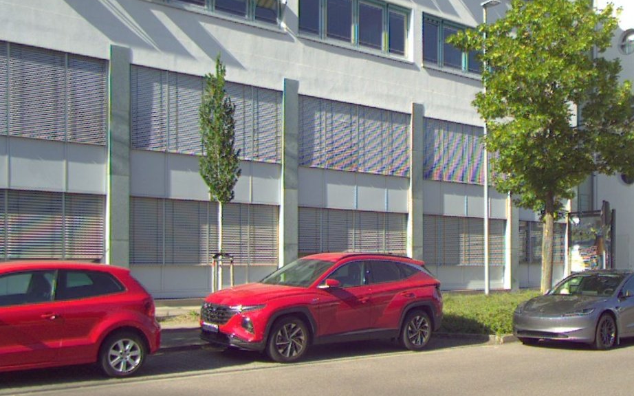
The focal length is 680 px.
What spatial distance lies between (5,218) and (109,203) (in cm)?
250

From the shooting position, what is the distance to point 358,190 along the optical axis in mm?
23674

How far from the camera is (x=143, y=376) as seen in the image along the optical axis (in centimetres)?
890

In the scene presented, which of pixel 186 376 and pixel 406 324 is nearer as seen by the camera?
pixel 186 376

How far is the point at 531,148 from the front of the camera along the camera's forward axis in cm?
1527

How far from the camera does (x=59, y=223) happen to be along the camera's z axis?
18.3 m

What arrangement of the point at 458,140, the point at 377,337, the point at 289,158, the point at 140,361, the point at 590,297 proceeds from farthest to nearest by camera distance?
1. the point at 458,140
2. the point at 289,158
3. the point at 377,337
4. the point at 590,297
5. the point at 140,361

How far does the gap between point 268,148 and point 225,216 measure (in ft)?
8.26

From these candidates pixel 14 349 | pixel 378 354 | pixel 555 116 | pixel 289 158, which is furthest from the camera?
pixel 289 158

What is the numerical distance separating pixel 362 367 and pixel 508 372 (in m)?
2.08

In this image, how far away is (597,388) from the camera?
7.62m

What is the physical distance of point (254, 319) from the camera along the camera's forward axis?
393 inches

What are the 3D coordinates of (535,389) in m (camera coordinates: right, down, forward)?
(2.53, 2.12, 7.54)

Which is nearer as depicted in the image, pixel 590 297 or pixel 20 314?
pixel 20 314

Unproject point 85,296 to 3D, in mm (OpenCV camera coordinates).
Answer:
(-2900, 1205, 8711)

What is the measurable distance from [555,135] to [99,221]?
1230cm

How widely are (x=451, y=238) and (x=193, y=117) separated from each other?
11188 millimetres

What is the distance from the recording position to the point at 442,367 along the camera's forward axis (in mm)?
9607

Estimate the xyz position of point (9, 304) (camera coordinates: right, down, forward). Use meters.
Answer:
(-3.62, 1.23, 8.25)

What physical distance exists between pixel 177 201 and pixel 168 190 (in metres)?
0.44

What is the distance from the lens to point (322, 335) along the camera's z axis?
10682mm

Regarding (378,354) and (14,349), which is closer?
(14,349)

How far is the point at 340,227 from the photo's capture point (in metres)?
23.3
